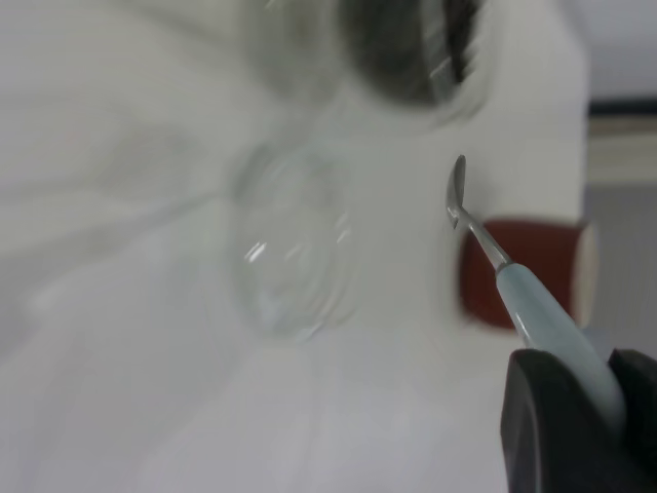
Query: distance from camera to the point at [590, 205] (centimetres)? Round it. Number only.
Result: 145
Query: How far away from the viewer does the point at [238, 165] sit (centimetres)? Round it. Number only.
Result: 26
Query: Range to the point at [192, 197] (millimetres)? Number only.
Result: 240
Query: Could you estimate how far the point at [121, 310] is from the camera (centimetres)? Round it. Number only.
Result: 22
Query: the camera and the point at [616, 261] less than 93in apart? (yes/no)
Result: Yes
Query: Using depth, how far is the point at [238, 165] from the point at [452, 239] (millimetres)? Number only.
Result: 248
